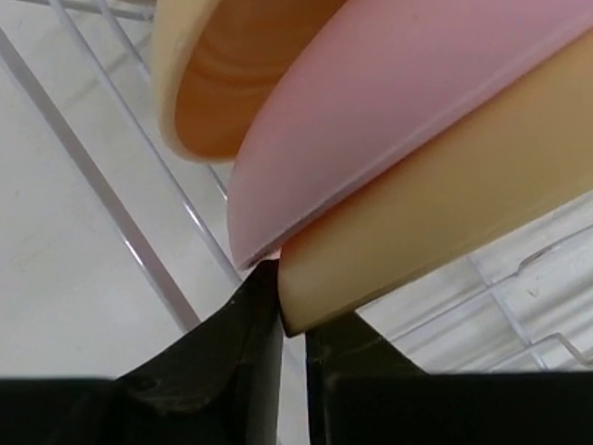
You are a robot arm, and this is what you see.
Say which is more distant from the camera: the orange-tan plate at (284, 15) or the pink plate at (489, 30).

the orange-tan plate

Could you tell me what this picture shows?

A black gripper is at the edge of a yellowish dish, next to a pink dish and another tan-orange one, with a white wire rack around them.

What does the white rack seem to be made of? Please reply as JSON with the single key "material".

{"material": "metal wire"}

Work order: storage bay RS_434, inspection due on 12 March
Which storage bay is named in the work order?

RS_434

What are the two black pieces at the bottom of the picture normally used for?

gripping and holding objects

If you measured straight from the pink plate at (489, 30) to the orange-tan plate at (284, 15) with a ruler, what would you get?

10cm

